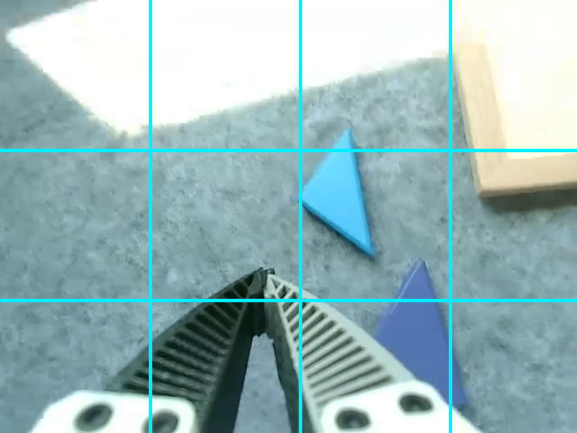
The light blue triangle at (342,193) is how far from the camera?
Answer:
14.9 cm
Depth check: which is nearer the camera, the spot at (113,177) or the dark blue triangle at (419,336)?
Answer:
the dark blue triangle at (419,336)
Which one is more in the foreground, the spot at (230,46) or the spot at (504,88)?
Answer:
the spot at (504,88)
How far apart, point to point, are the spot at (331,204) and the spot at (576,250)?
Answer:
8.3 cm
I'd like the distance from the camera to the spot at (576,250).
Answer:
13.6 cm
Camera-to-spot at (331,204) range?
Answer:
15.0 cm
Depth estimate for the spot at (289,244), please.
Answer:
16.1 cm
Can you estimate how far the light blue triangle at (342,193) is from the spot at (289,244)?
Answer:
3.0 cm
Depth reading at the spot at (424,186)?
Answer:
15.1 cm
